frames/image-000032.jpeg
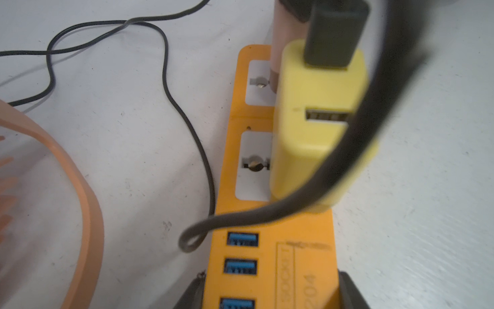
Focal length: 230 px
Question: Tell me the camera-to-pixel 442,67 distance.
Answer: I'd estimate 18.7 centimeters.

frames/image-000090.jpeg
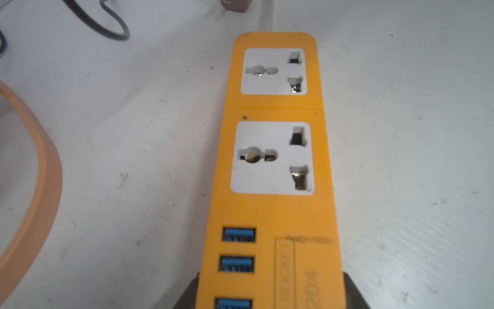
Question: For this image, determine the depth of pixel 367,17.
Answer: 20.2 centimeters or so.

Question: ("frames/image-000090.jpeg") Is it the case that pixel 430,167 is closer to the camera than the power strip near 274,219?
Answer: no

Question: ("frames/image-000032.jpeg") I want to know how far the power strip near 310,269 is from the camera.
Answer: I'd estimate 8.8 centimeters.

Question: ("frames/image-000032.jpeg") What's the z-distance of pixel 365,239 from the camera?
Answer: Around 12.5 centimeters.

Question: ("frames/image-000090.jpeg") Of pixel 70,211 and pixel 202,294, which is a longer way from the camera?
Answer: It's pixel 70,211.

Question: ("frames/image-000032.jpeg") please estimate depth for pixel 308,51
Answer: That's 7.7 centimeters.

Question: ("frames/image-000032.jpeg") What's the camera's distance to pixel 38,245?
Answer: It's 12.0 centimeters away.

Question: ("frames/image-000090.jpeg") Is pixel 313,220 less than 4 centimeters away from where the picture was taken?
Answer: no

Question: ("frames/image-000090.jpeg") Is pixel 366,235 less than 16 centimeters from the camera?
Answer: yes

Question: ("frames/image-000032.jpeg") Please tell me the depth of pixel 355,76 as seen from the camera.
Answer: That's 8.0 centimeters.

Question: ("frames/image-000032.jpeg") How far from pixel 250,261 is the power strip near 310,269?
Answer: 2.3 centimeters or so.

